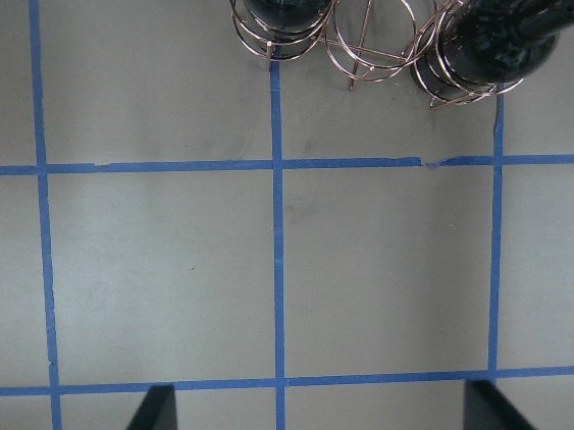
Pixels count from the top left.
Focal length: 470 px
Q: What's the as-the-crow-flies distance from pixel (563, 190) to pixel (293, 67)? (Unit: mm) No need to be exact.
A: ~320mm
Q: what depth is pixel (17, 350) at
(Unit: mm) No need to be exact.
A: ~501mm
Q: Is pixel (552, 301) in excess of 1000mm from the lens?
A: no
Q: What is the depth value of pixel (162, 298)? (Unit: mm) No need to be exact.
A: ~503mm
